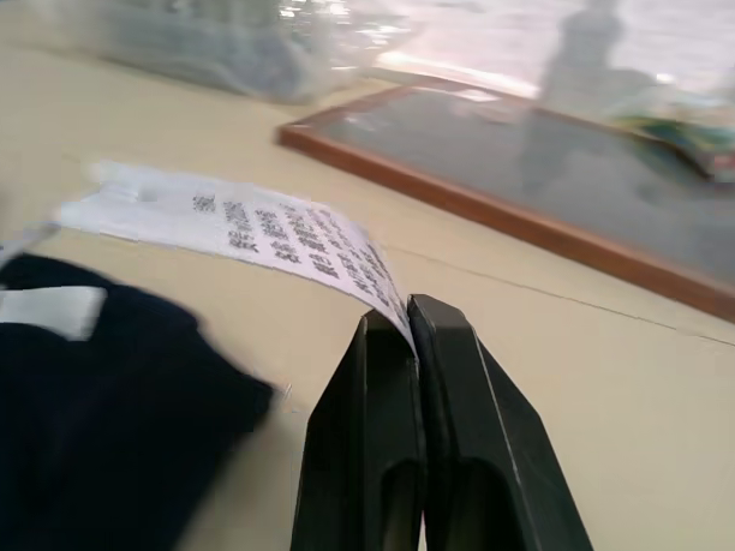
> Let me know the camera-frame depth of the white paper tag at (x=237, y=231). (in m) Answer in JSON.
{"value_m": 0.076}
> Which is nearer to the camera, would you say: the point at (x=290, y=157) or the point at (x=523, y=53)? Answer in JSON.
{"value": "point at (x=290, y=157)"}
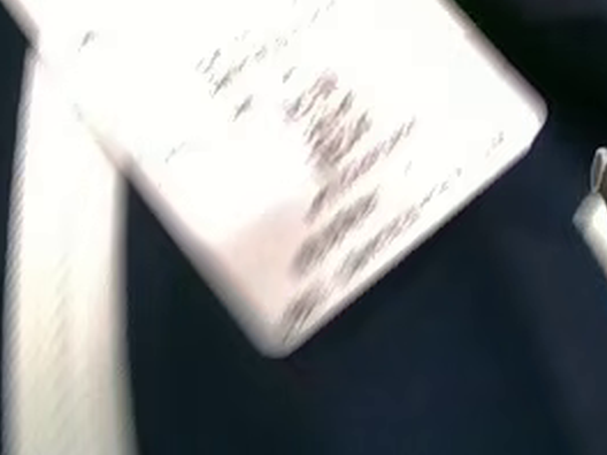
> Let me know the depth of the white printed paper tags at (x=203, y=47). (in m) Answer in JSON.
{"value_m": 0.147}
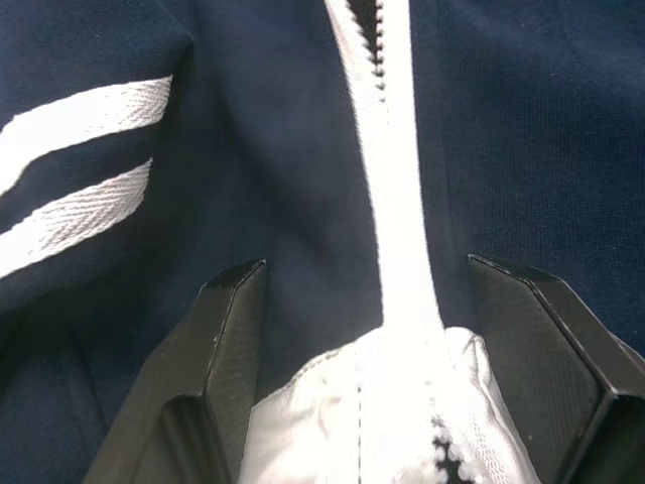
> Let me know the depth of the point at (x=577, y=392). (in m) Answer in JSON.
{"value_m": 0.062}
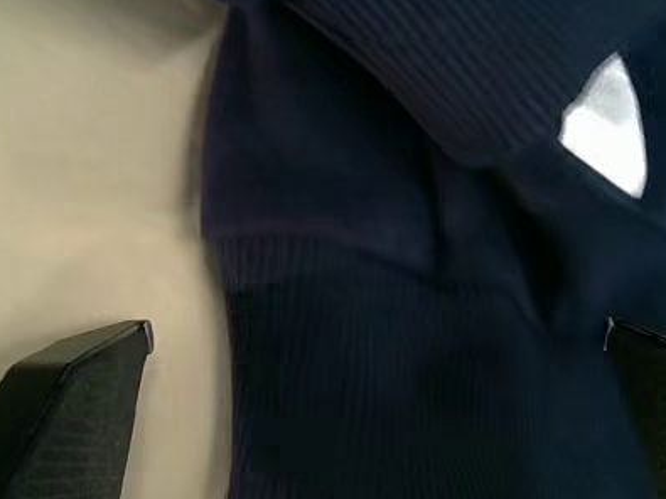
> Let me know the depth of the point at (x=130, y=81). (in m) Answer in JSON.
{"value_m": 0.112}
